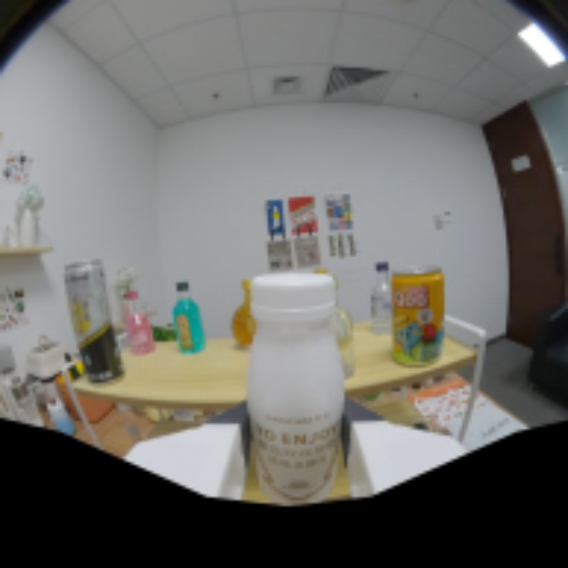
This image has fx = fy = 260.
How far is the point at column 466, row 278 from where the picture was taken, in m?
=> 2.07 metres
At what distance from the camera does the point at column 410, row 236 appear, in m?
=> 2.03 metres
Estimate the distance from the camera to the point at column 360, row 213. Measure in m.
=> 2.02 metres
